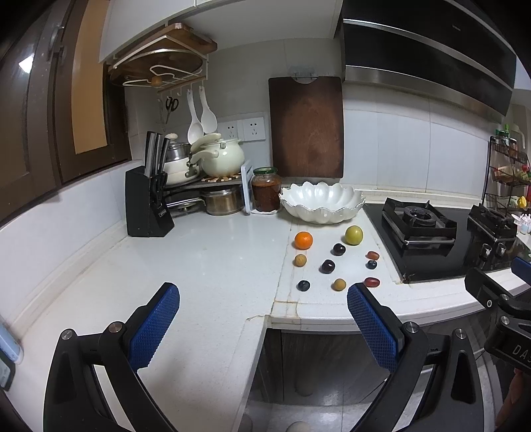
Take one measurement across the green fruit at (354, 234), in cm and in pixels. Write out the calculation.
Real span ≈ 5.1 cm
Edge pixels: (349, 245), (358, 226)
Span in pixels = √((358 − 349)² + (245 − 226)²) = 21 px
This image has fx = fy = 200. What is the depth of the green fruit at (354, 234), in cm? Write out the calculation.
Depth = focal length × real span ÷ span in pixels = 200 × 5.1 ÷ 21 = 48.6 cm
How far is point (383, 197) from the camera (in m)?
0.72
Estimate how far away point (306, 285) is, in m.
0.36
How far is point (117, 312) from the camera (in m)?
0.31
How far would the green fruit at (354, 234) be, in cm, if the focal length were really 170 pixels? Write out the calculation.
Depth = focal length × real span ÷ span in pixels = 170 × 5.1 ÷ 21 = 41.3 cm
